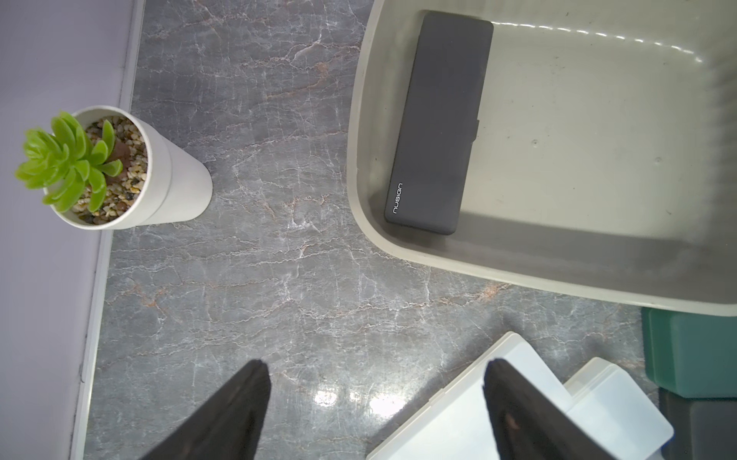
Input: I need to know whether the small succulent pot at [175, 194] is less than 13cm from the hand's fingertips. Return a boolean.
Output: false
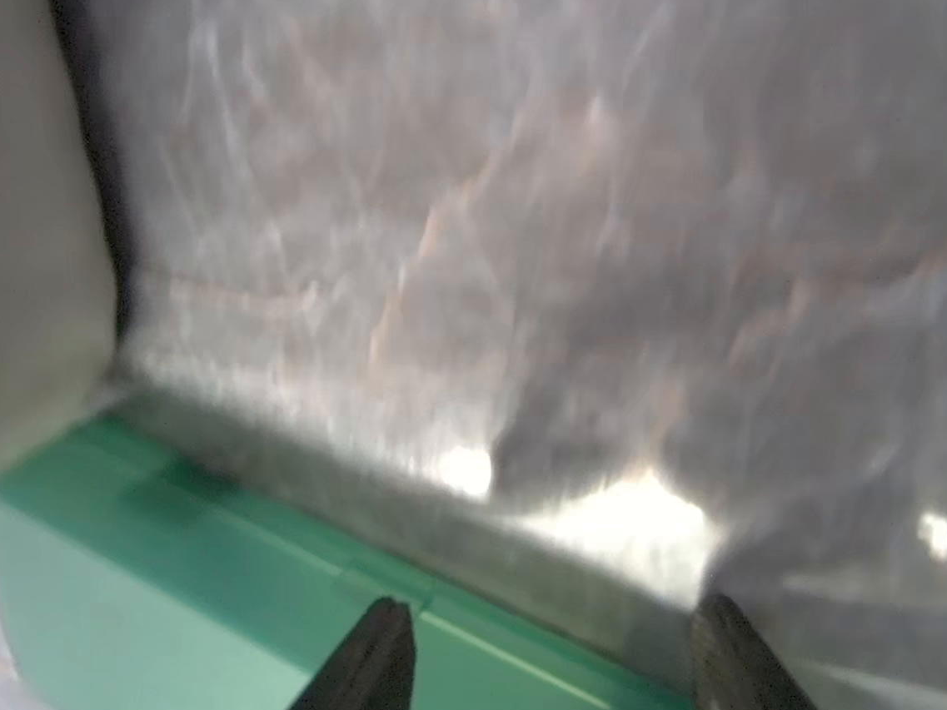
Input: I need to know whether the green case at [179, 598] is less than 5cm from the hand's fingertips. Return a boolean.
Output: false
